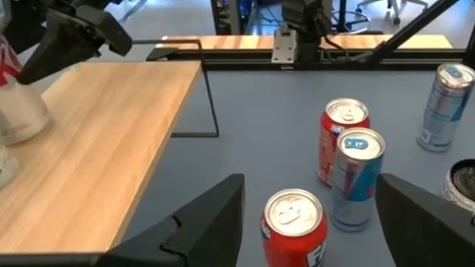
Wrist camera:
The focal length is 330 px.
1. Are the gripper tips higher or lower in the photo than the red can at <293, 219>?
The gripper tips are higher in the photo.
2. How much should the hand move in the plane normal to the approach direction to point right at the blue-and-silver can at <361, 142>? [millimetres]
Move 80mm right and 83mm down.
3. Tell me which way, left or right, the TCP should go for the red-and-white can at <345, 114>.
That's right.
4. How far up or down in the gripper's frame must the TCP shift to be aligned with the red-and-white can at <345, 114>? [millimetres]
It's 71mm down.
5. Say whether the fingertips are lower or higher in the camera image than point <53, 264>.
In the camera image, the fingertips appear higher than point <53, 264>.
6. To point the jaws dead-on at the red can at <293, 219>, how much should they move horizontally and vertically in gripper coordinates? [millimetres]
Move the gripper 2mm right and 128mm down.
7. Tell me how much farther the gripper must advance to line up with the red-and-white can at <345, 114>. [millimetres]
Looks like 313mm.
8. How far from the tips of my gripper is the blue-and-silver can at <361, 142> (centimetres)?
That's about 27.0cm.
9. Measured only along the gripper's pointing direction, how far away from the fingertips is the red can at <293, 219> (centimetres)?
Roughly 16.4cm.
